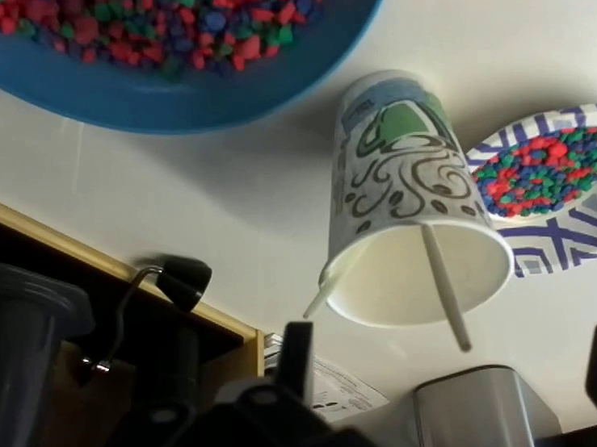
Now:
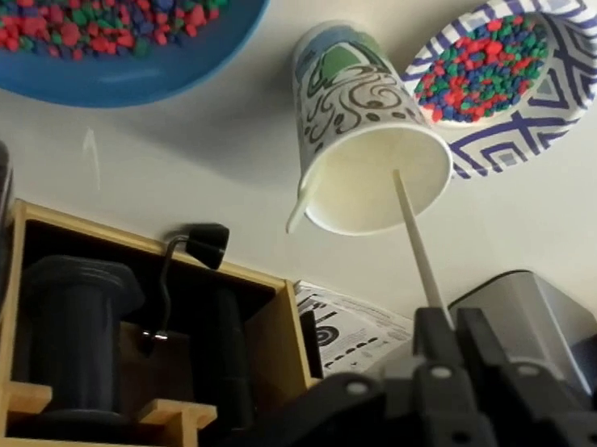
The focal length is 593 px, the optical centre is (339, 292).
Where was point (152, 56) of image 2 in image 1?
[182, 79]
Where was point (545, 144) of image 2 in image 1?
[576, 261]
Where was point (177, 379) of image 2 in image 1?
[110, 416]
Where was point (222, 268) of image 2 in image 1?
[193, 310]
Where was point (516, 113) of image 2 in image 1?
[553, 220]
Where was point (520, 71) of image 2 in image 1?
[574, 180]
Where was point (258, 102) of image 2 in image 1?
[285, 148]
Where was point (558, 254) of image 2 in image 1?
[545, 358]
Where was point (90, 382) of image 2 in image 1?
[6, 426]
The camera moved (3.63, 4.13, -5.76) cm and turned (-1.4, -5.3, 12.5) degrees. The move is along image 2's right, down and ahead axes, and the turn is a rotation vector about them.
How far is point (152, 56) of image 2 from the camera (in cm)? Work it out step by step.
Same point in image 1: (182, 79)
Lens distortion: small
With the camera's turn undone = (182, 79) rotated by (1.4, 5.3, -12.5) degrees = (195, 100)
Disparity in y = 100 - 56 = 44 px
Pixels from centre = 100 - 292 = -192 px
Depth = (focal length * move down - pixels from centre * move ahead) / disparity = (593 * 4.13 - (-192) * (-5.76)) / 44 = (2449.09 - 1105.92) / 44 = 1343.17 / 44 = 30.5 cm
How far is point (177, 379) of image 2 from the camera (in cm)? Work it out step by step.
Same point in image 1: (110, 416)
Lens distortion: small
With the camera's turn undone = (110, 416) rotated by (1.4, 5.3, -12.5) degrees = (201, 437)
Disparity in y = 437 - 379 = 58 px
Pixels from centre = 437 - 292 = 145 px
Depth = (focal length * move down - pixels from centre * move ahead) / disparity = (593 * 4.13 - 145 * (-5.76)) / 58 = (2449.09 - (-835.2)) / 58 = 3284.29 / 58 = 56.6 cm
